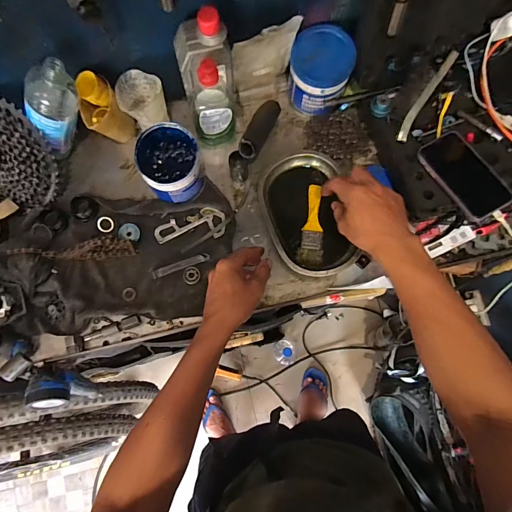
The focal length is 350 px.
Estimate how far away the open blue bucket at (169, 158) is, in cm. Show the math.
Edge pixels: (171, 122), (171, 203)
Real span ≈ 13.7 cm
Span in the image = 203 − 122 = 81 px
Distance from the camera = focal length × real span ÷ span in the image = 350 × 13.7 ÷ 81 = 59.2 cm
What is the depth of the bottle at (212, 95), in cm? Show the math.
Edge pixels: (209, 57), (212, 144)
Real span ≈ 14.3 cm
Span in the image = √((212 − 209)² + (144 − 57)²) = 87 px
Distance from the camera = focal length × real span ÷ span in the image = 350 × 14.3 ÷ 87 = 57.5 cm
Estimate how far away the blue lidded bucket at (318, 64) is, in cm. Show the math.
Edge pixels: (321, 24), (321, 114)
Real span ≈ 15.6 cm
Span in the image = 114 − 24 = 90 px
Distance from the camera = focal length × real span ÷ span in the image = 350 × 15.6 ÷ 90 = 60.7 cm
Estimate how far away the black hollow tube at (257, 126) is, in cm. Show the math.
Edge pixels: (274, 100), (243, 158)
Real span ≈ 11.4 cm
Span in the image = √((274 − 243)² + (158 − 100)²) = 66 px
Distance from the camera = focal length × real span ÷ span in the image = 350 × 11.4 ÷ 66 = 60.5 cm
